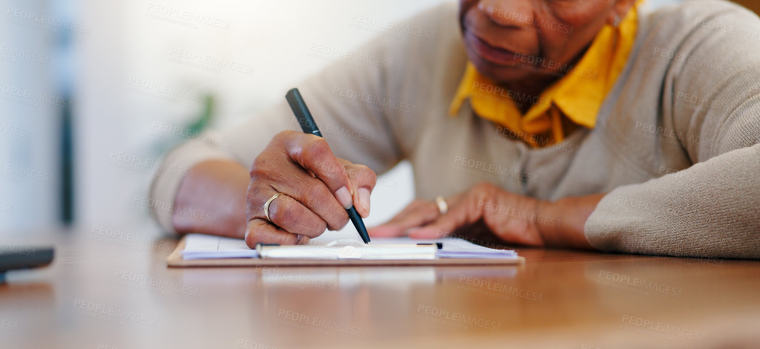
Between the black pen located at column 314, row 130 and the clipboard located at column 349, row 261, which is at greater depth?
black pen
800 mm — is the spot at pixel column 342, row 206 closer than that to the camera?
yes
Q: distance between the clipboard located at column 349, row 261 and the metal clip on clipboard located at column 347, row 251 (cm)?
1.4
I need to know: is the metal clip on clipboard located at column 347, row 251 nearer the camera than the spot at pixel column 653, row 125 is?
yes
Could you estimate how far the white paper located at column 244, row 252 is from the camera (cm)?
36.8
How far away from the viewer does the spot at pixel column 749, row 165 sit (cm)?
38.6
